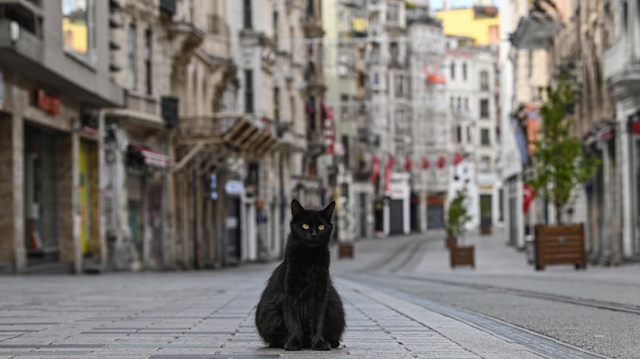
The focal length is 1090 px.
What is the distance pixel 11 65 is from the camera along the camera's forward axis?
886 inches

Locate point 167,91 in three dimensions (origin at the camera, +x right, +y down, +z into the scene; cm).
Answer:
(-497, -288, 3559)

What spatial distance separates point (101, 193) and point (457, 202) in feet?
97.8

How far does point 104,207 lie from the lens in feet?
98.0

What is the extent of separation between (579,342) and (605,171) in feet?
93.2

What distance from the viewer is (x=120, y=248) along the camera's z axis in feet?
99.0

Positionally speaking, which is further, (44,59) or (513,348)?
(44,59)

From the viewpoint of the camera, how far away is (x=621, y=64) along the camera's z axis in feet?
101

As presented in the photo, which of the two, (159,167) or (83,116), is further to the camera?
(159,167)

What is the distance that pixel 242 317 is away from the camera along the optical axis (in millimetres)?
10805

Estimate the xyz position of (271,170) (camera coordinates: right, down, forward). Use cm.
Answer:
(-234, -41, 5259)

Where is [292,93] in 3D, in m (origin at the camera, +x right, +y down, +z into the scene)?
(-1.43, -4.54, 57.31)

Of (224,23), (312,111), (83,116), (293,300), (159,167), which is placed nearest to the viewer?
(293,300)

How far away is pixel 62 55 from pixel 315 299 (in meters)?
19.6

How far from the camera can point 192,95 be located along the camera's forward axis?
3975cm

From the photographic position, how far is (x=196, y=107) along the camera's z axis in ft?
132

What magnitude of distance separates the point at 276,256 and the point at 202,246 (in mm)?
14012

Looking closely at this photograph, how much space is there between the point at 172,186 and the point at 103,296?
70.8 ft

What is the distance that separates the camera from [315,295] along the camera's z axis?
22.4ft

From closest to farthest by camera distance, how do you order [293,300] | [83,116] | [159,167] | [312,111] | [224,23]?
[293,300], [83,116], [159,167], [224,23], [312,111]

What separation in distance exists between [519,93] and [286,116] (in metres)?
11.5

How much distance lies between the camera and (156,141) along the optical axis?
3519 cm

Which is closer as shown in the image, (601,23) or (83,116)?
(83,116)
